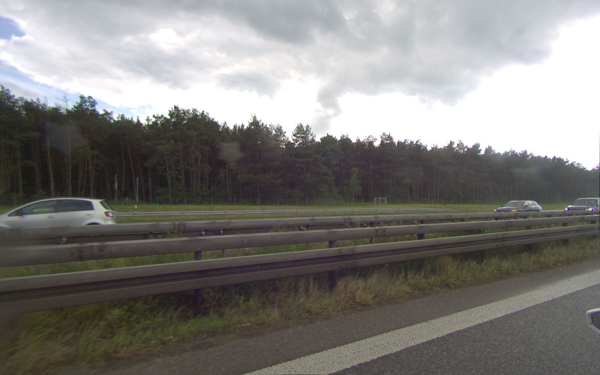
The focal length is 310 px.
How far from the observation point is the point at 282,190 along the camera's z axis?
199 feet

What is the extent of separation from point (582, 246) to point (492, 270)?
405 cm

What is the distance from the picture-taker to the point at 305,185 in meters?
55.7

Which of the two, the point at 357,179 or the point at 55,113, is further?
the point at 357,179

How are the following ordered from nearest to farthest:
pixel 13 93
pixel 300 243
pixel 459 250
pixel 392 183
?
pixel 300 243 → pixel 459 250 → pixel 13 93 → pixel 392 183

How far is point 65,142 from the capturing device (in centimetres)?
4370

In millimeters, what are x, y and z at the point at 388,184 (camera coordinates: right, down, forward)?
(18344, -1058, 65392)

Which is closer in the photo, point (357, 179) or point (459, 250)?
point (459, 250)

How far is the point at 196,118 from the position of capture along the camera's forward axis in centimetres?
4830

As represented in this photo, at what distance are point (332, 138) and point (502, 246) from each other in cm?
6503

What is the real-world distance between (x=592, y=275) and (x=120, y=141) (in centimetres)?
5071

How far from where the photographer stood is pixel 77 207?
35.8ft

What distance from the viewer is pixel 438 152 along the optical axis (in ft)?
237

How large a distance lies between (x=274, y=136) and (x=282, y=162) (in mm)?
5574

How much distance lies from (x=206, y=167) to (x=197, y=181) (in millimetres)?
9085

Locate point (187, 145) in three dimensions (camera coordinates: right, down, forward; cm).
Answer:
(-1833, -684, 4902)

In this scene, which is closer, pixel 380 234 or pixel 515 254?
pixel 380 234

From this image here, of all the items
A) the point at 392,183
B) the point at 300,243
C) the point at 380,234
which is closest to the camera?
the point at 300,243

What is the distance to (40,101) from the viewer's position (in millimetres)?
41365

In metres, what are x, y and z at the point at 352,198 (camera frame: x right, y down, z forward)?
(10.01, 1.66, 60.98)

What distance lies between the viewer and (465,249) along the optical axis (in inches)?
261

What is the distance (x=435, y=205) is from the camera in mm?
55287

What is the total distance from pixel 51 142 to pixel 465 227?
5748cm
